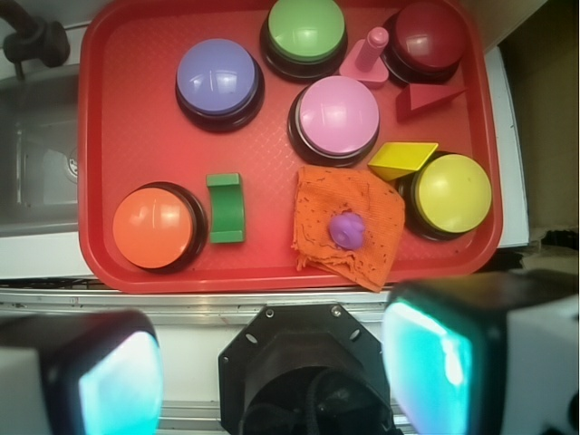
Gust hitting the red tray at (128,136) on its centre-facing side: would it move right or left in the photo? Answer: left
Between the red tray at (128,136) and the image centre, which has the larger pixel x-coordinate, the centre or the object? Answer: the centre
